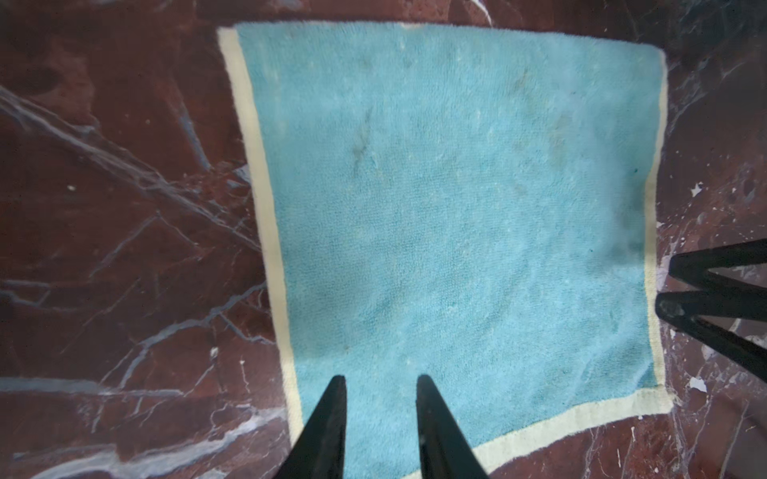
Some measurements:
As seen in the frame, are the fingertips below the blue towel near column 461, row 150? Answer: Yes.
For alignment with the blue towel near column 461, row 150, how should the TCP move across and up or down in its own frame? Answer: Right by 1.8 in; up by 2.4 in.
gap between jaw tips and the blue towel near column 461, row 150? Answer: 4.7 in.
